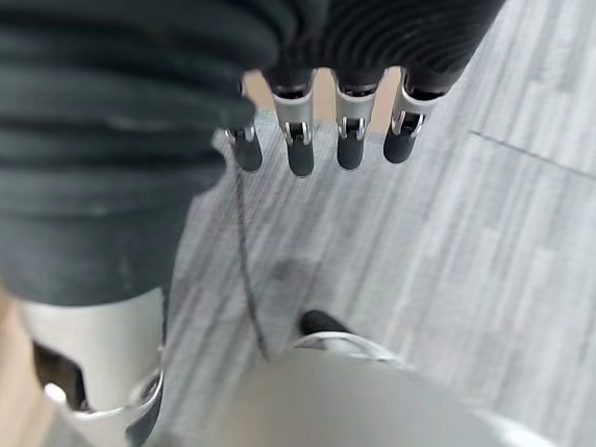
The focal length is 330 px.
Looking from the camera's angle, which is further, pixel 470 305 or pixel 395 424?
pixel 470 305

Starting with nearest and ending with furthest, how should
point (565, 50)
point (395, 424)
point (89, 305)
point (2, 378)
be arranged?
point (89, 305)
point (395, 424)
point (2, 378)
point (565, 50)

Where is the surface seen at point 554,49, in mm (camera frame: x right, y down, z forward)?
(498, -337, 660)

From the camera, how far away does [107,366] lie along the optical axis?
74 mm

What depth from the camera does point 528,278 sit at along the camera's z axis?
570mm

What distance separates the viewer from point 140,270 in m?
0.07

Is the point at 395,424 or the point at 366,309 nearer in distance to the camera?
the point at 395,424

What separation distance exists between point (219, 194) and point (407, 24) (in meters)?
0.57

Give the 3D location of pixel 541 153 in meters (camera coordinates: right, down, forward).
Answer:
(0.444, -0.126, 0.616)

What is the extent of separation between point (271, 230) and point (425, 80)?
0.51 m

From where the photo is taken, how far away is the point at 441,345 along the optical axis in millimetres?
549

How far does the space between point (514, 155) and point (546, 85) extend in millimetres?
159

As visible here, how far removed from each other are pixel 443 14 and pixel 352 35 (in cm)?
1.8

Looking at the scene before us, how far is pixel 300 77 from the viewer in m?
0.12

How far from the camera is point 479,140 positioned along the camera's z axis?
62.4cm

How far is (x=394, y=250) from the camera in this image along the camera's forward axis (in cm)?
58.5

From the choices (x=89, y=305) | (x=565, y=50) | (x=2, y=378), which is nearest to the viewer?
(x=89, y=305)

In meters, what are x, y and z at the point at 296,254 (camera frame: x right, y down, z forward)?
(-0.003, 0.057, 0.590)

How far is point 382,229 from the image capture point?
59.4cm

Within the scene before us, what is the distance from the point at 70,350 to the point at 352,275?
535 millimetres

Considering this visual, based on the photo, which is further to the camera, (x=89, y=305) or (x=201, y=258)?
(x=201, y=258)

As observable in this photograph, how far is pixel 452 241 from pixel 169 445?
0.60 meters

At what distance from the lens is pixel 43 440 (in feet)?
1.68
